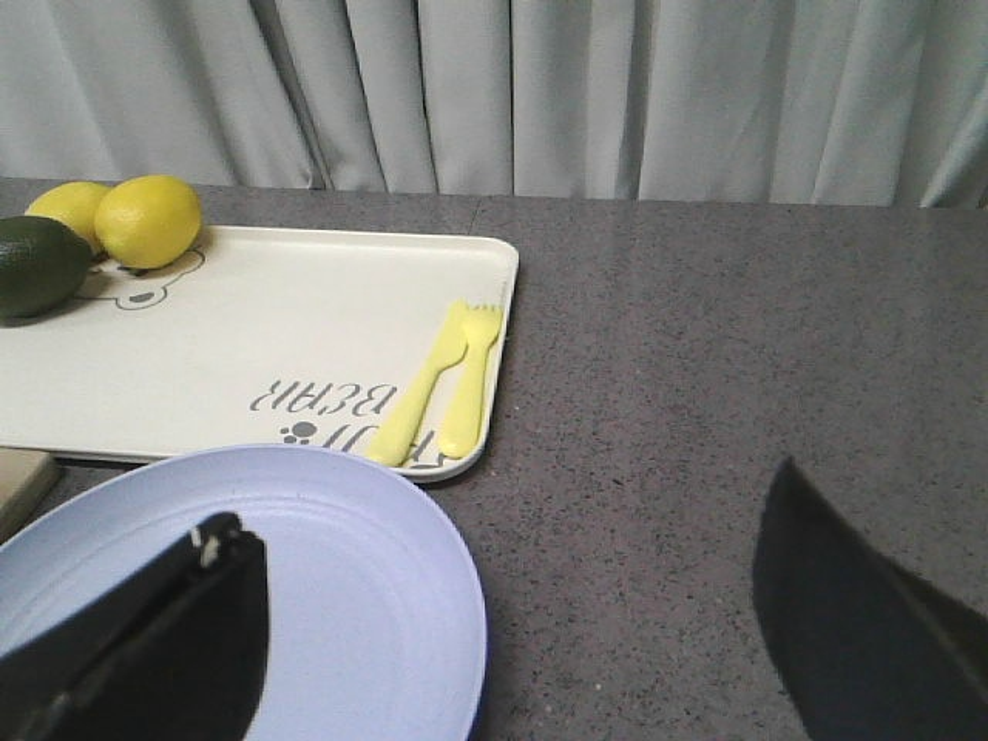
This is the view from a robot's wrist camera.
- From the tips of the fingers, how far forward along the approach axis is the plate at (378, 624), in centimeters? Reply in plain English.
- Only counting the approach direction, the plate at (378, 624) is forward of the fingertip plane by 17.0 centimeters.
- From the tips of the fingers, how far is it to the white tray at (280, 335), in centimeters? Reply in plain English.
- Right now, the white tray at (280, 335) is 42.7 centimeters from the gripper tips.
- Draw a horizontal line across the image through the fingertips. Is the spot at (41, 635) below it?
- Yes.
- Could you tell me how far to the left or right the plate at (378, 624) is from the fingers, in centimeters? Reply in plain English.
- Measured left/right from the fingertips, the plate at (378, 624) sits 5.2 centimeters left.
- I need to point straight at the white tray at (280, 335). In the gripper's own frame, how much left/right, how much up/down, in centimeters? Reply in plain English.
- The in-plane displacement from the gripper axis to the white tray at (280, 335) amounts to 14.7 centimeters left and 9.9 centimeters down.
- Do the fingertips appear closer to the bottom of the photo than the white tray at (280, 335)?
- Yes.
